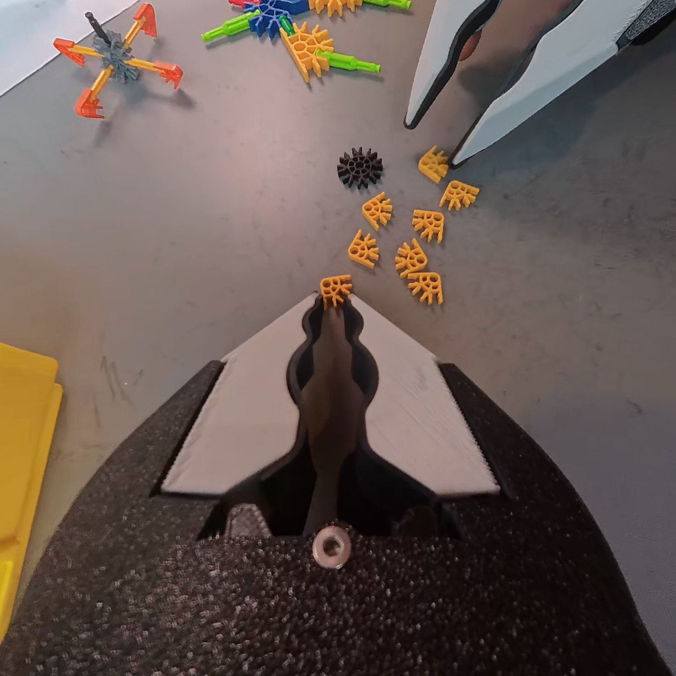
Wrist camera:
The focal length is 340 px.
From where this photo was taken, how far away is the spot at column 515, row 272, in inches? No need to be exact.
About 6in from the camera.

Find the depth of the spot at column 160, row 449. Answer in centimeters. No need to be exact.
7cm or so.

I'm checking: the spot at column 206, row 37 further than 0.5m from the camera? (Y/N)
N

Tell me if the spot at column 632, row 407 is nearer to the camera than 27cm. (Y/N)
Y

